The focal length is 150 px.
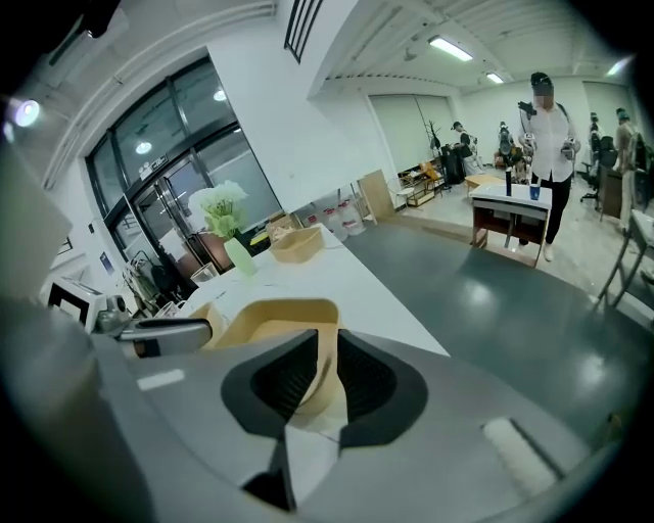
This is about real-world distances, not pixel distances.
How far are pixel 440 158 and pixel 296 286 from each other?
4.59 m

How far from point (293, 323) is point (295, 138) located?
2847mm

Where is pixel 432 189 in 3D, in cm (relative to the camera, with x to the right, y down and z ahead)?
(242.7, -153.6, 302.2)

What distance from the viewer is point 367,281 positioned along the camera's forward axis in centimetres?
22.7

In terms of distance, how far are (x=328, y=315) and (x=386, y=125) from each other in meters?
3.87

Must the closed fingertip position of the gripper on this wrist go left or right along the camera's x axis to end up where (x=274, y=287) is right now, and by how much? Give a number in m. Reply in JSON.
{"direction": "left", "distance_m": 0.111}

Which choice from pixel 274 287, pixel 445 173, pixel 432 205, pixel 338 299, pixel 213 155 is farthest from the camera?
pixel 445 173

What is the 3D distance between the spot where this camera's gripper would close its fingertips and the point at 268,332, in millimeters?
136

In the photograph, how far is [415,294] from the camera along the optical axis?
1.03 m

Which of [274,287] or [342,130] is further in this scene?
[342,130]

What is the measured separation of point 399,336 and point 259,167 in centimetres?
304.9

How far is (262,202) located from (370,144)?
2294 mm

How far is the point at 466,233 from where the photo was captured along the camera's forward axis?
53.77 inches

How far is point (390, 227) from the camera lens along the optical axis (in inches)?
82.96

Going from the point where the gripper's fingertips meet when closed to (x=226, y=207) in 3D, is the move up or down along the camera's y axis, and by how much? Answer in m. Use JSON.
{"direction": "up", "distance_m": 0.181}

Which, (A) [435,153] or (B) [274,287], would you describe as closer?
(B) [274,287]

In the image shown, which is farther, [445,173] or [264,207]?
[445,173]

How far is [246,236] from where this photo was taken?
2.65 meters

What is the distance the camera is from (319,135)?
87.61 inches

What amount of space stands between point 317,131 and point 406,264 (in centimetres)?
250.4

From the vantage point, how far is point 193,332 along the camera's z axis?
126mm

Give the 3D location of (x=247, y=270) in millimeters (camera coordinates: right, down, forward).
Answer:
(-243, 44, 439)

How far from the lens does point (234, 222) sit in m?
0.38

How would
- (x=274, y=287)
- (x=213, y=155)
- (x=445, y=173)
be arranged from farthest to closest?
(x=445, y=173) > (x=213, y=155) > (x=274, y=287)

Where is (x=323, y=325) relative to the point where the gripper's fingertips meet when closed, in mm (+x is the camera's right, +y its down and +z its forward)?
(2, 31, 71)

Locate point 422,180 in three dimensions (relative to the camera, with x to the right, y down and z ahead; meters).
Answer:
(2.101, -1.677, 2.924)

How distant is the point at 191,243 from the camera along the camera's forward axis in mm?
2353
